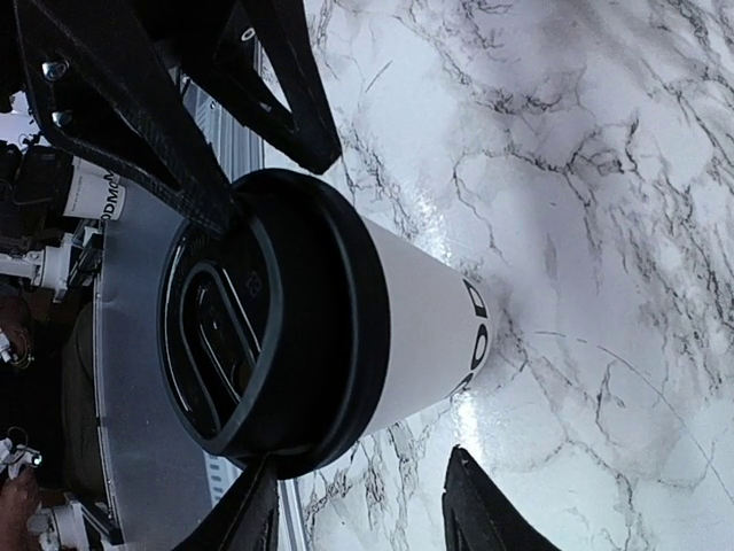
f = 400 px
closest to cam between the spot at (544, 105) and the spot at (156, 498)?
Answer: the spot at (544, 105)
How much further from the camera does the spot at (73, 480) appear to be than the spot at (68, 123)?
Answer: 0.570 m
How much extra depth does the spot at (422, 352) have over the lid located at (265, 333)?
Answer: 0.023 m
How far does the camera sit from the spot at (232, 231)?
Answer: 0.090 m
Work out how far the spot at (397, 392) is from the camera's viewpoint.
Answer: 0.095 m
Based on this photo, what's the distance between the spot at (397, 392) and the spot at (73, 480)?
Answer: 0.976 m
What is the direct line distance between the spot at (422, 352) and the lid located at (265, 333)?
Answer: 0.044 m
